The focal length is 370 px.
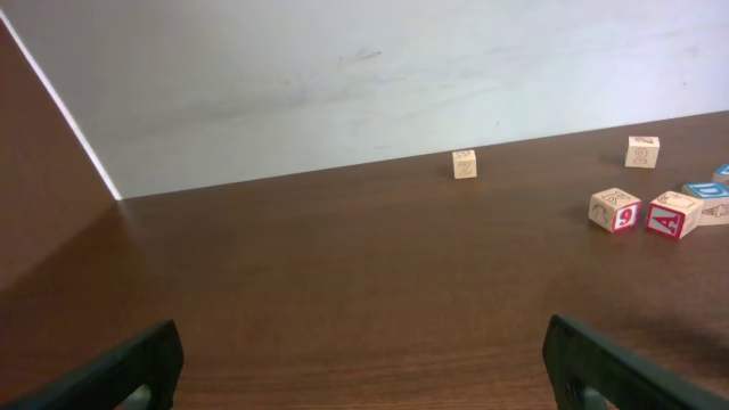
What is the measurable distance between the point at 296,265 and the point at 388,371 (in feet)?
0.56

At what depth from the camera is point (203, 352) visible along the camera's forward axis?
1.057 feet

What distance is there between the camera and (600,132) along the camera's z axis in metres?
0.55

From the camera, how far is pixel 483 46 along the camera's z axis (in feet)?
1.75

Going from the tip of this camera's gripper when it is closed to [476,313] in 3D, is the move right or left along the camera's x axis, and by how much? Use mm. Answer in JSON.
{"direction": "right", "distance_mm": 92}

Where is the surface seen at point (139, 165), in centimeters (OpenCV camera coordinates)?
(-42.3, -7.5, 68.6)

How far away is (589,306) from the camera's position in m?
0.29

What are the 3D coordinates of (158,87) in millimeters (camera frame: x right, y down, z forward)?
(-341, -196, 605)

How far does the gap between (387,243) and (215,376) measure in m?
0.21

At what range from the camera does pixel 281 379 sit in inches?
11.17

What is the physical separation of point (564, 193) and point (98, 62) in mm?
716

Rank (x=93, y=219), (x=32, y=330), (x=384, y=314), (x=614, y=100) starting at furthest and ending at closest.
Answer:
(x=93, y=219) > (x=614, y=100) > (x=32, y=330) > (x=384, y=314)

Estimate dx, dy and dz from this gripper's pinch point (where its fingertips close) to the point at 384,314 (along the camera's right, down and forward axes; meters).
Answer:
(0.017, 0.061, 0.226)

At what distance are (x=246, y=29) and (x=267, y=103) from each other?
112 millimetres

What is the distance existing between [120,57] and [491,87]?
58.7cm

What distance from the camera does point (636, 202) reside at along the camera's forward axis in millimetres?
350

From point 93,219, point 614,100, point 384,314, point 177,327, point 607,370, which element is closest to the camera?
point 607,370

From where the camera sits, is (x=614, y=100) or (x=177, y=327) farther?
(x=614, y=100)

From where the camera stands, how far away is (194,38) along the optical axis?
1.838ft

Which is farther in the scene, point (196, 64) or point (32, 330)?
point (196, 64)

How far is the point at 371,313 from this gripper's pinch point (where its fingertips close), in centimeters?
23.8

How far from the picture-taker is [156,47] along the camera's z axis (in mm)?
572

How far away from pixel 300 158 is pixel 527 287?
44.9 centimetres

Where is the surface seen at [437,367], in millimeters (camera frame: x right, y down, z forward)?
(53, 118, 269)

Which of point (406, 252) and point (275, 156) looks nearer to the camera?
point (406, 252)

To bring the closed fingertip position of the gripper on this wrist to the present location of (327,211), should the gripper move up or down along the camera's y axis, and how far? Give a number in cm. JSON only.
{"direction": "up", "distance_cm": 2.7}

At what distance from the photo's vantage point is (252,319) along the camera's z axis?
13.62 inches
